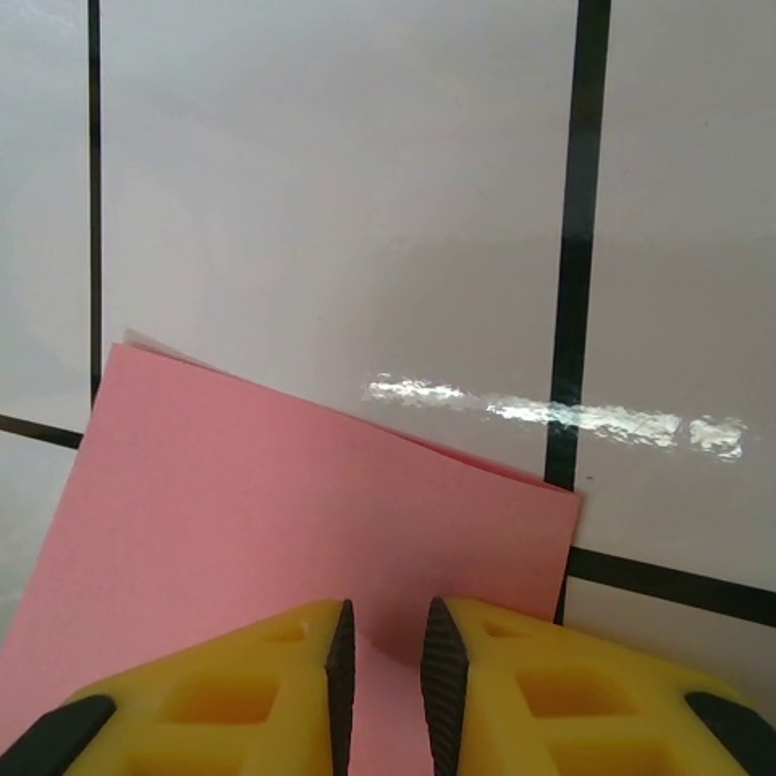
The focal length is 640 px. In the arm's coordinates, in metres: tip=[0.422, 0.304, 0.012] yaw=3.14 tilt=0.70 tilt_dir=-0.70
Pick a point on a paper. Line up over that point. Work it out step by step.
Paper: at (228, 501)
Going straight down, the gripper lands at: (406, 625)
Offset right in the picture: about -0.036 m
Offset up in the picture: about 0.016 m
Picture right, in the arm's axes = (cos(yaw), sin(yaw)) = (cos(3.14), sin(3.14)) = (-1.000, 0.002)
Picture up, in the arm's axes = (-sin(yaw), cos(yaw)) = (-0.002, -1.000)
Move = offset right * picture right + offset up * picture up = -0.036 * (-1.000, 0.002) + 0.016 * (-0.002, -1.000) = (0.036, -0.016) m
Target = tip + move = (0.422, 0.304) + (0.036, -0.016) = (0.458, 0.288) m
Length of the move = sqrt(0.036^2 + (-0.016)^2) = 0.039 m
Lined up to begin with (within 0.02 m)? 0.039 >= 0.02, so no
